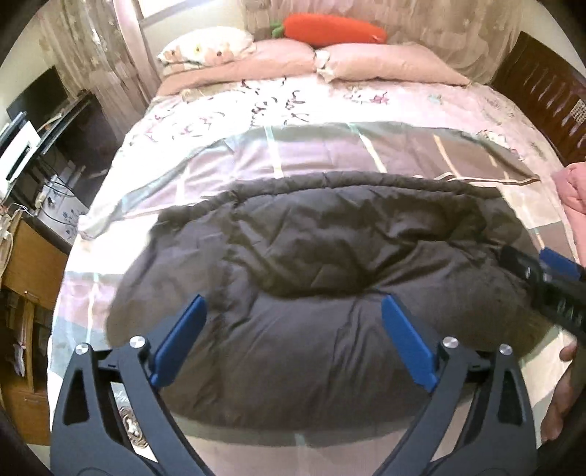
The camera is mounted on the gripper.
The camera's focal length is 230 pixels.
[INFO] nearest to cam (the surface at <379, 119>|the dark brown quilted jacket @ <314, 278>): The dark brown quilted jacket @ <314, 278>
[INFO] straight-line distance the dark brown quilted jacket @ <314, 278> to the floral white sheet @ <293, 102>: 0.574 m
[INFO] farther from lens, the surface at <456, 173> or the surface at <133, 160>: The surface at <133, 160>
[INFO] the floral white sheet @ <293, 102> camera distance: 0.575 m
